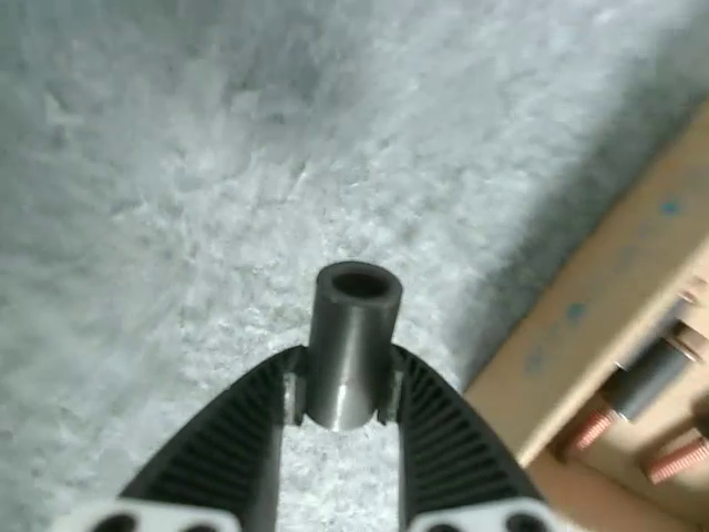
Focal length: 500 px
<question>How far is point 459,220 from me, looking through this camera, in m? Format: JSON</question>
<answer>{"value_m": 0.189}</answer>
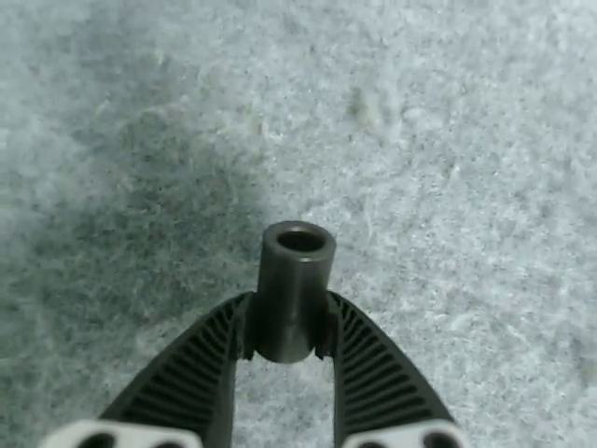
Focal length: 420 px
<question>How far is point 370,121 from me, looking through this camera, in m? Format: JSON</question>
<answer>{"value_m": 0.185}</answer>
